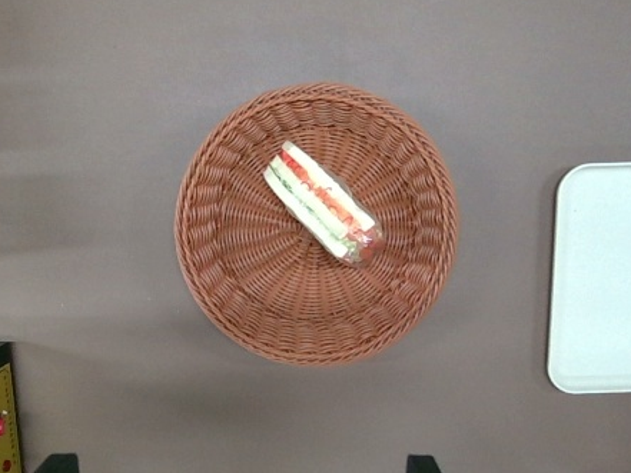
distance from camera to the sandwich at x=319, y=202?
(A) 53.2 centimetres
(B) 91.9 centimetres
(A) 53.2 centimetres

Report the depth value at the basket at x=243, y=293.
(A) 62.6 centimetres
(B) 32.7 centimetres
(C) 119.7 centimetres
(A) 62.6 centimetres

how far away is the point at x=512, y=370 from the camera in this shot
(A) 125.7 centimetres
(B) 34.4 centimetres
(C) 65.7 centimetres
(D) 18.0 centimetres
(C) 65.7 centimetres

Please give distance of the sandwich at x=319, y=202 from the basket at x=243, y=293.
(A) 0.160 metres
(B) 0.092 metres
(A) 0.160 metres

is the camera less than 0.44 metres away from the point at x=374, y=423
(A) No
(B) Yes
(A) No

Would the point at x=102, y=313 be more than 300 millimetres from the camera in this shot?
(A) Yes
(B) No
(A) Yes

